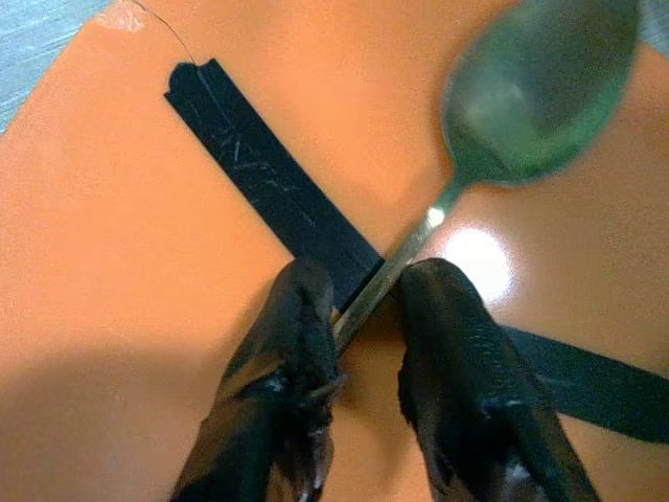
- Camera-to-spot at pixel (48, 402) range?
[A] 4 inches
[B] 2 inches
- A
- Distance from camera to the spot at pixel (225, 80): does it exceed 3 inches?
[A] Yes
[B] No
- A
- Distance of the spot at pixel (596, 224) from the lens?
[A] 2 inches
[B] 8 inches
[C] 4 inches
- C
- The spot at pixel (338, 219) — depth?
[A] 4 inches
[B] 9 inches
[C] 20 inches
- A
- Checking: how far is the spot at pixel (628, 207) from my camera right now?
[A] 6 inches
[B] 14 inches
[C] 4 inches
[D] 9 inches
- C
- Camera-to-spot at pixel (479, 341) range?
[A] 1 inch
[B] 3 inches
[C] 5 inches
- B
